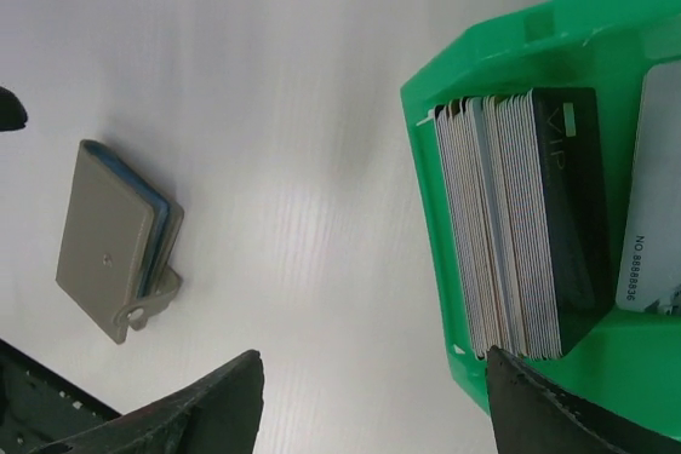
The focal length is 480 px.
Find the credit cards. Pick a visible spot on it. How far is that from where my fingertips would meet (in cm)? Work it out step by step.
Where the fingertips would meet: pixel (375, 359), depth ≈ 14.9 cm
Credit cards: pixel (515, 218), depth ≈ 15.1 cm
Ahead = object depth - fingertip depth = 15.1 - 14.9 = 0.2 cm
Right of the fingertips ≈ 4.4 cm
Down from the fingertips ≈ -4.4 cm
Total distance = √(ahead² + right² + down²) = √(0.2² + 4.4² + (-4.4)²) = 6.2 cm
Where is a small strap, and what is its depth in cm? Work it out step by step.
Pixel: (155, 298)
Edges: (122, 327), (179, 276)
Size in pixels = √((179 - 122)² + (327 - 276)²) = 76 px
True size ≈ 4.7 cm
Distance = focal length · true size / size in pixels = 480 · 4.7 / 76 = 29.7 cm
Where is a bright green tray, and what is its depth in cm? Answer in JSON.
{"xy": [679, 388], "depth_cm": 14.7}
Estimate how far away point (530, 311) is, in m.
0.16
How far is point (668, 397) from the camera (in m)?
0.15
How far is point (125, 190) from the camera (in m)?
0.27
